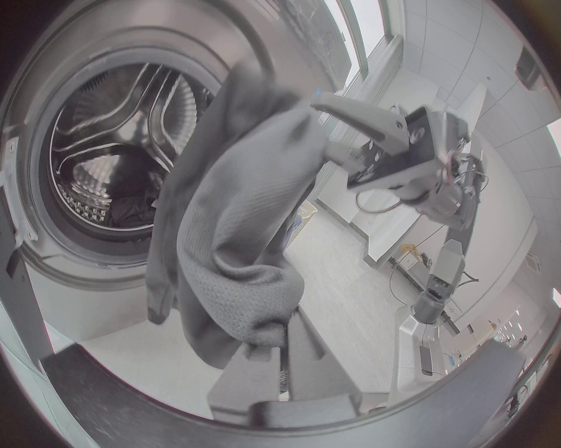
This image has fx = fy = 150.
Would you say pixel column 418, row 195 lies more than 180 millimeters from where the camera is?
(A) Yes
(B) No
(B) No
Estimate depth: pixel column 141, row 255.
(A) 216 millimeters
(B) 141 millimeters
(A) 216 millimeters
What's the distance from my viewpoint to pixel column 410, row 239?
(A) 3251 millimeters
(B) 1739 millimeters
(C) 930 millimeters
(B) 1739 millimeters
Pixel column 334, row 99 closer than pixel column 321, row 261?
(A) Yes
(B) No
(A) Yes
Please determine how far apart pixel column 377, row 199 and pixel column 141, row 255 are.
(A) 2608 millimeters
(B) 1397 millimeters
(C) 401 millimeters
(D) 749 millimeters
(A) 2608 millimeters
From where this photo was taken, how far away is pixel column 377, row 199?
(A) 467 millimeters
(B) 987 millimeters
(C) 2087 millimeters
(C) 2087 millimeters
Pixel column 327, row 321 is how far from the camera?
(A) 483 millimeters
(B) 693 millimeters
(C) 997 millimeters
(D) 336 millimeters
(B) 693 millimeters
